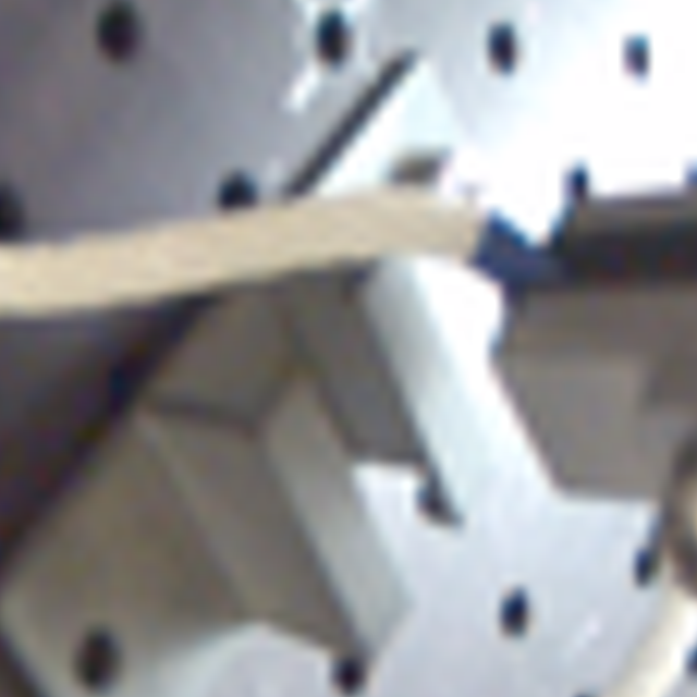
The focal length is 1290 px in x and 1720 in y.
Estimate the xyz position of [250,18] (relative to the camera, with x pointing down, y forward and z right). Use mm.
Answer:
(-34, 174, -13)

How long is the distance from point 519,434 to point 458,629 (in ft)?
0.086

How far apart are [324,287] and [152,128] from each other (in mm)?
29

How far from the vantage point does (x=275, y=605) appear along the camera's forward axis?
0.165 metres

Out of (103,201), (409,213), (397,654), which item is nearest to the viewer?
(409,213)

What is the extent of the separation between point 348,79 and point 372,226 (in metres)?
0.048

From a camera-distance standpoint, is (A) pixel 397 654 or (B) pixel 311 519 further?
(A) pixel 397 654

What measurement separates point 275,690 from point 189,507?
0.027m

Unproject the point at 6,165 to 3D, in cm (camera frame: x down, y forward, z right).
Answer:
(-1.7, 15.2, -4.1)

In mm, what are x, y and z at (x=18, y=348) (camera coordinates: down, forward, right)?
(0, 154, -40)

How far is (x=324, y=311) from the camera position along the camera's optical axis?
0.160 metres

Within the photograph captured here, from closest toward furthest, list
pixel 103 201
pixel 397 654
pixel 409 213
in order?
pixel 409 213, pixel 103 201, pixel 397 654

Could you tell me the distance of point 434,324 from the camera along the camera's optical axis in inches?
6.27

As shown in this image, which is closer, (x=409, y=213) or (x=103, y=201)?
(x=409, y=213)

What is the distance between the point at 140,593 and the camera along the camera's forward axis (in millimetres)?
162

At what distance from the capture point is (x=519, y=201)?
20.9cm

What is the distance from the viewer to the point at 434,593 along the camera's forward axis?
19.9 cm

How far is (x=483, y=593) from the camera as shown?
8.09 inches

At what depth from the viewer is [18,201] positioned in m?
0.155

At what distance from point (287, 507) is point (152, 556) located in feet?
0.082

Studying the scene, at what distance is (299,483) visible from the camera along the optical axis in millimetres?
145
